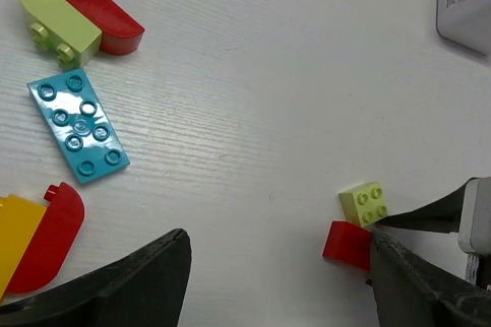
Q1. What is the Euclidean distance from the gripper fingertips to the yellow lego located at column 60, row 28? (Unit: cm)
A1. Around 18 cm to the yellow lego located at column 60, row 28.

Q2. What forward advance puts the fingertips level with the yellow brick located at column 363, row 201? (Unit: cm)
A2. Approx. 13 cm.

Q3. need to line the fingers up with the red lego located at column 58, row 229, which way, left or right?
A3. Left, as far as I can tell.

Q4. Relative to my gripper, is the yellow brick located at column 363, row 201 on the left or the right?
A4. The answer is right.

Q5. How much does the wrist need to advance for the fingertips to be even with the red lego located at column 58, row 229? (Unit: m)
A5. 0.04 m or so.

